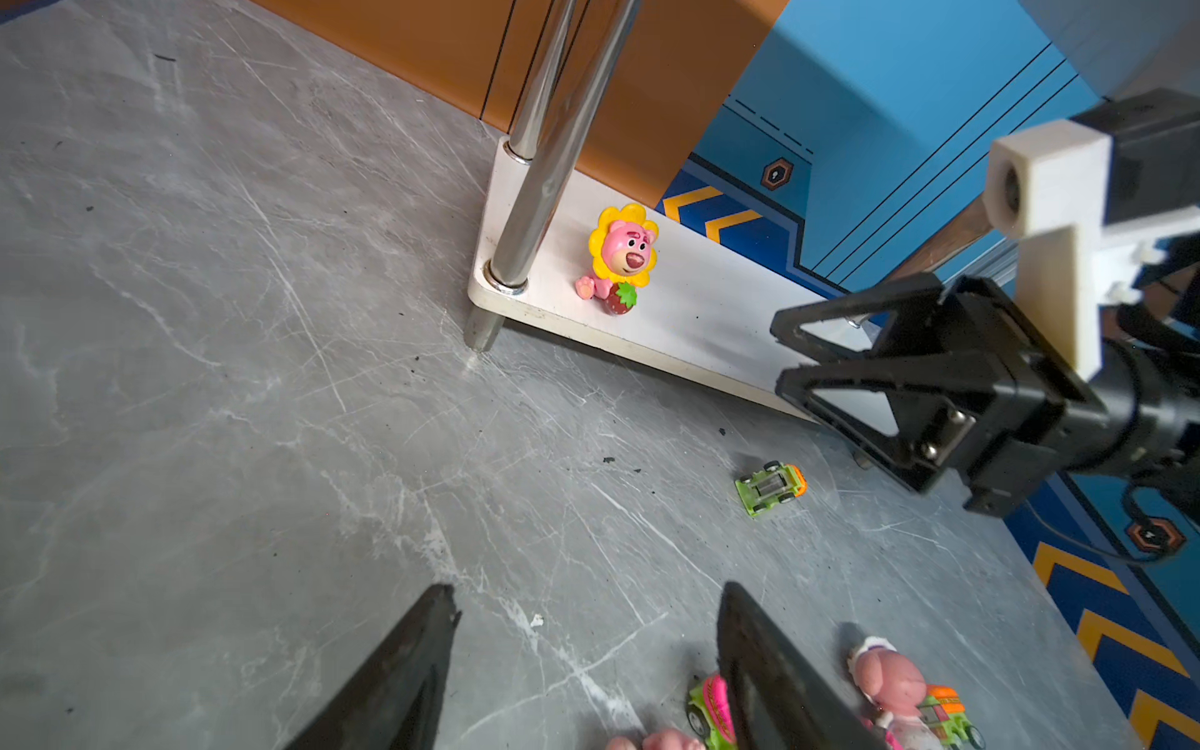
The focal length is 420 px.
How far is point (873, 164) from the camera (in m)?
0.619
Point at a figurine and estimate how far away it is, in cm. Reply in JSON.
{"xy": [622, 238], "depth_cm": 28.0}
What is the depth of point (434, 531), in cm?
23.5
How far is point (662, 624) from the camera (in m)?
0.268
